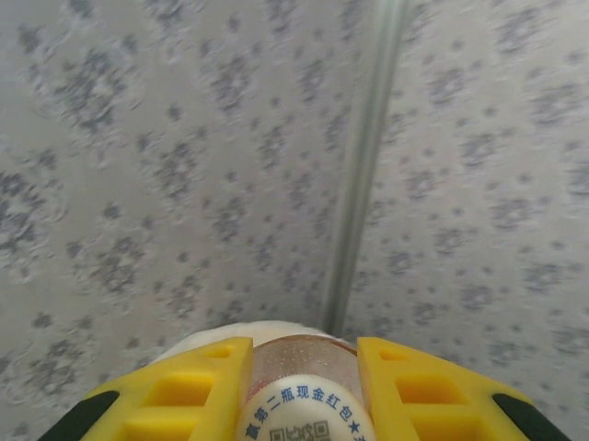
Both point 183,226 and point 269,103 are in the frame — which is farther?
point 269,103

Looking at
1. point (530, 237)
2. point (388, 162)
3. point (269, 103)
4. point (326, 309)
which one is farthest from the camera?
point (326, 309)

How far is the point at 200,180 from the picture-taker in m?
0.315

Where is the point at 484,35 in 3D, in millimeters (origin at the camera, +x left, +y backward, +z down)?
(-206, -396, -206)

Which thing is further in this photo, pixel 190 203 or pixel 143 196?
pixel 190 203

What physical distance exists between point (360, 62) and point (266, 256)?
26.8 centimetres

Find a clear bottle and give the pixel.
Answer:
(308,414)

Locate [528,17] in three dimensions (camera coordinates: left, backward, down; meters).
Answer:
(-0.237, -0.369, -0.210)

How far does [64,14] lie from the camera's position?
197mm

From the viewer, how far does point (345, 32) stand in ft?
1.332

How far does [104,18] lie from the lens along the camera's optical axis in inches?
8.37

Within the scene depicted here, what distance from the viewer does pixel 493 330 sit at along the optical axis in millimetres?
494

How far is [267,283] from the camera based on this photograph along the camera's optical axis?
46.2 cm

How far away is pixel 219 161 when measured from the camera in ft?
1.067

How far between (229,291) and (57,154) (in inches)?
9.15

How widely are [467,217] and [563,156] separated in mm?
125

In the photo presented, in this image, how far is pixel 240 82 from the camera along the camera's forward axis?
0.312m

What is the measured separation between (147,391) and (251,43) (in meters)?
0.303
